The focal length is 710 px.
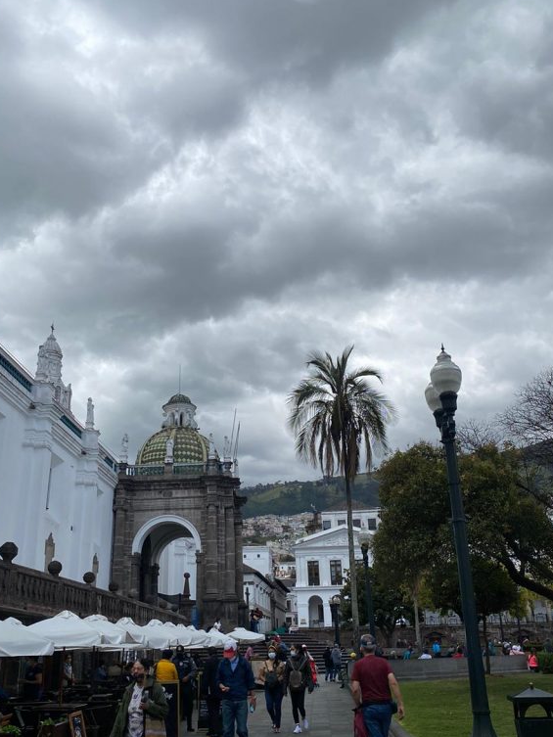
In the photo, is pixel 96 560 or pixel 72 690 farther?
pixel 96 560

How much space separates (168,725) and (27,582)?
284 inches

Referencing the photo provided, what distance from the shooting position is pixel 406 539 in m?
23.5

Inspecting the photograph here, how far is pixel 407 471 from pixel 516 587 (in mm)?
12570

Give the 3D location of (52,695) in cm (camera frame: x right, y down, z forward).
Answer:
(-445, 649, 1388)

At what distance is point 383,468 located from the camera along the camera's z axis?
1005 inches

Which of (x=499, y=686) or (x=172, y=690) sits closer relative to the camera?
(x=172, y=690)

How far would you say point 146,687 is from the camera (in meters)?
7.91

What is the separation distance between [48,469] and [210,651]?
11270 millimetres

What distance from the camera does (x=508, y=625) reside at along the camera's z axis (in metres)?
64.7

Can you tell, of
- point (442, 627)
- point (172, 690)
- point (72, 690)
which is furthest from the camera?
point (442, 627)

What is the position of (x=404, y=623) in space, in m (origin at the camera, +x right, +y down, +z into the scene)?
(11.33, 22.72, 63.88)

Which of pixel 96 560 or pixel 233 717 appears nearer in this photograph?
pixel 233 717

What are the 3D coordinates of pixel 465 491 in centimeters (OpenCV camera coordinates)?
(571, 375, 2191)

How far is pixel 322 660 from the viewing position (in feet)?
137

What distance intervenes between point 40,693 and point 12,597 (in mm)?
3187

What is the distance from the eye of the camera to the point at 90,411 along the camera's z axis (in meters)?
41.6

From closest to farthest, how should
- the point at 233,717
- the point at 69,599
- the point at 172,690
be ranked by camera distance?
the point at 233,717 → the point at 172,690 → the point at 69,599

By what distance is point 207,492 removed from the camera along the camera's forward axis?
45236mm

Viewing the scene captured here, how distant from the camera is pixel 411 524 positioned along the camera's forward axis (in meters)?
23.4

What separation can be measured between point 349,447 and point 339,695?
846 cm

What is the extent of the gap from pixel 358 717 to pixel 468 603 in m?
2.01

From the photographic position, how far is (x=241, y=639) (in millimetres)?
26057
